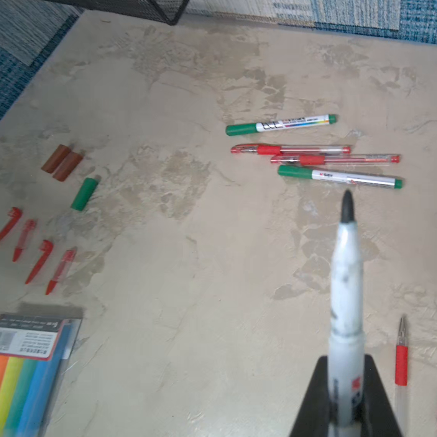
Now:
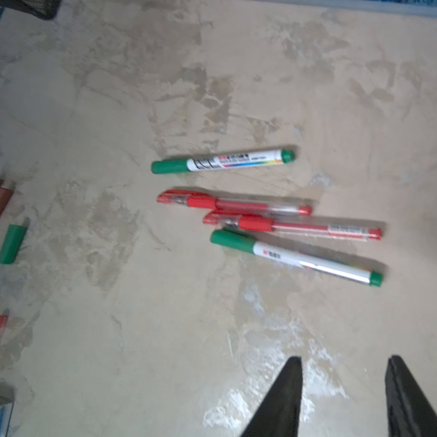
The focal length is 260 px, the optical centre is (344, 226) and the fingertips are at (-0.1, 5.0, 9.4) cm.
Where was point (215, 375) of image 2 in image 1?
[282, 262]
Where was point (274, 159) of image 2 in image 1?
[323, 120]
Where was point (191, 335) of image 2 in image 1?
[260, 240]
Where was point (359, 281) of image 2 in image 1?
[388, 186]
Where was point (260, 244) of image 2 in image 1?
[317, 170]
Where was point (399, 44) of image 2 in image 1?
[400, 58]
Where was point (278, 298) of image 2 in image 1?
[329, 206]
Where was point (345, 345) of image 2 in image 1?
[379, 228]
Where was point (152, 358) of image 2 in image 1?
[226, 260]
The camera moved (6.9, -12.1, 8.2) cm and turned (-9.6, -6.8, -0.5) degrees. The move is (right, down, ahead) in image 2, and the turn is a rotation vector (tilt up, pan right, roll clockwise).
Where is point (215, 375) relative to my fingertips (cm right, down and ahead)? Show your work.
In image 1: (282, 262)
Lens distortion: small
With the camera's turn undone = (282, 262) rotated by (9.6, 6.8, 0.5) degrees = (314, 217)
Parallax in y = 217 − 375 = -158 px
Pixels from centre = 217 − 226 = -9 px
Depth = (focal length × move down − pixels from centre × move ahead) ÷ parallax = (260 × (-12.1) − (-9) × 8.2) ÷ (-158) = (-3146 − (-73.8)) ÷ (-158) = -3072.2 ÷ (-158) = 19.4 cm
Right of the camera ≈ -9.7 cm
Down from the camera ≈ 10.4 cm
From the fingertips = (right, down, depth) − fingertips = (-9.7, 10.4, 19.4) − (-0.1, 5.0, 9.4) = (-9.6, 5.4, 10.0) cm
Is that point where the fingertips would close? no
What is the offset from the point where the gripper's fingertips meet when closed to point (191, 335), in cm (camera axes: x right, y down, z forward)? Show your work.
In image 1: (260, 240)
Lens distortion: small
With the camera's turn undone = (260, 240) rotated by (9.6, 6.8, 0.5) degrees = (293, 196)
Parallax in y = 196 − 335 = -139 px
Pixels from centre = 196 − 226 = -30 px
Depth = (focal length × move down − pixels from centre × move ahead) ÷ parallax = (260 × (-12.1) − (-30) × 8.2) ÷ (-139) = (-3146 − (-246)) ÷ (-139) = -2900 ÷ (-139) = 20.9 cm
Right of the camera ≈ -12.3 cm
Down from the camera ≈ 8.3 cm
From the fingertips = (right, down, depth) − fingertips = (-12.3, 8.3, 20.9) − (-0.1, 5.0, 9.4) = (-12.2, 3.3, 11.5) cm
Is that point where the fingertips would close? no
